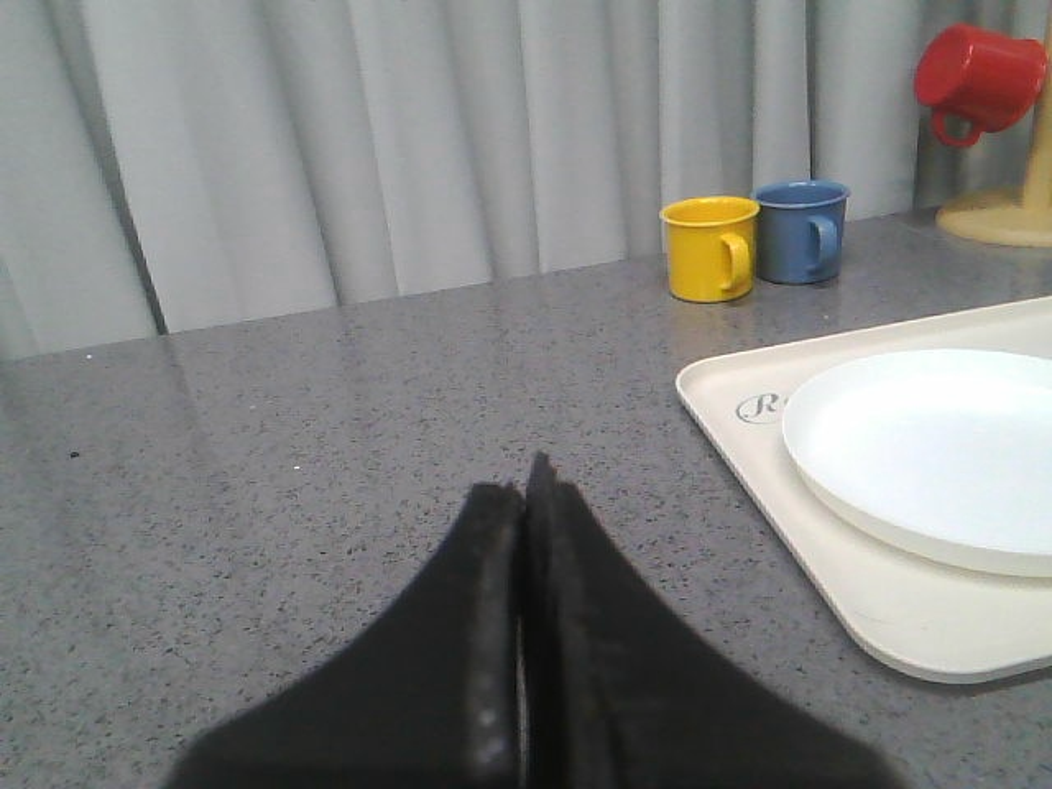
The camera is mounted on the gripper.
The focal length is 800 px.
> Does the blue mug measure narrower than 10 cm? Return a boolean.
True
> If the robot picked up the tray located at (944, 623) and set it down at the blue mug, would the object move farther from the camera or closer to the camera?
Farther.
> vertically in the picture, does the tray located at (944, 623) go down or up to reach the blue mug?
Up.
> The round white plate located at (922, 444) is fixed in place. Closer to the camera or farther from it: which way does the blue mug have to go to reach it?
Closer.
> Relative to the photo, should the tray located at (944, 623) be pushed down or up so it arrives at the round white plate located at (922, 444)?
Up.
